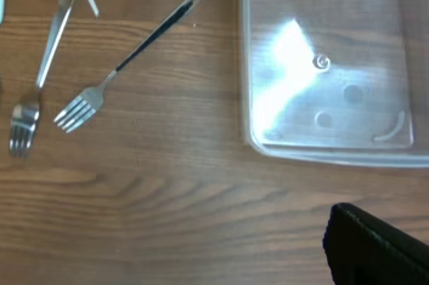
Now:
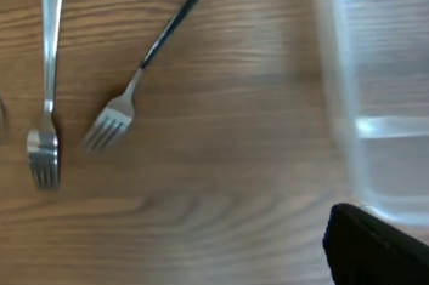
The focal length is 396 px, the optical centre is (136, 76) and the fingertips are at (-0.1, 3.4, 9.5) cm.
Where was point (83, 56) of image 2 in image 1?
[74, 56]
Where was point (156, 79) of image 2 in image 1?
[124, 81]
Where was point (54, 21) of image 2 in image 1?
[58, 28]
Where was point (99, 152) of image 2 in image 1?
[67, 130]
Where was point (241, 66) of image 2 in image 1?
[186, 81]
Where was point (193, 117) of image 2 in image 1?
[146, 112]
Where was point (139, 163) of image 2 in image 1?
[97, 143]
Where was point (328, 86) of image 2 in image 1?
[243, 104]
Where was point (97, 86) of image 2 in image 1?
[79, 79]
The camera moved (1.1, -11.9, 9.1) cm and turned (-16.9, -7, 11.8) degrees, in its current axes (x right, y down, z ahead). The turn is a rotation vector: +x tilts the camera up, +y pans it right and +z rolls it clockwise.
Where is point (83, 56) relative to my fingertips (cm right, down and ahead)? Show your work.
In image 1: (74, 56)
Lens distortion: small
With the camera's turn undone = (74, 56) rotated by (16.9, 7, -11.8) degrees = (105, -56)
Disparity in y = -56 − 56 = -112 px
Pixels from centre = -56 − 76 = -132 px
Depth = (focal length × move down − pixels from centre × move ahead) ÷ disparity = (396 × (-11.9) − (-132) × 9.1) ÷ (-112) = (-4712.4 − (-1201.2)) ÷ (-112) = -3511.2 ÷ (-112) = 31.3 cm
Right of the camera = (x − centre x) × depth ÷ focal length = (83 − 136) × 31.3 ÷ 396 = -4.2 cm
Down from the camera = (y − centre y) × depth ÷ focal length = (56 − 76) × 31.3 ÷ 396 = -1.6 cm
From the fingertips = (right, down, depth) − fingertips = (-4.2, -1.6, 31.3) − (-0.1, 3.4, 9.5) = (-4.1, -5.0, 21.8) cm
Between the fingers? no
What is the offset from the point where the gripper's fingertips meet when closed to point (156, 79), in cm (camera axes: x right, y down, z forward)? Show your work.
In image 1: (124, 81)
Lens distortion: small
With the camera's turn undone = (124, 81) rotated by (16.9, 7, -11.8) degrees = (162, -41)
Disparity in y = -41 − 79 = -120 px
Pixels from centre = -41 − 76 = -117 px
Depth = (focal length × move down − pixels from centre × move ahead) ÷ disparity = (396 × (-11.9) − (-117) × 9.1) ÷ (-120) = (-4712.4 − (-1064.7)) ÷ (-120) = -3647.7 ÷ (-120) = 30.4 cm
Right of the camera = (x − centre x) × depth ÷ focal length = (156 − 136) × 30.4 ÷ 396 = 1.5 cm
Down from the camera = (y − centre y) × depth ÷ focal length = (79 − 76) × 30.4 ÷ 396 = 0.2 cm
From the fingertips = (right, down, depth) − fingertips = (1.5, 0.2, 30.4) − (-0.1, 3.4, 9.5) = (1.6, -3.2, 20.9) cm
Between the fingers? no
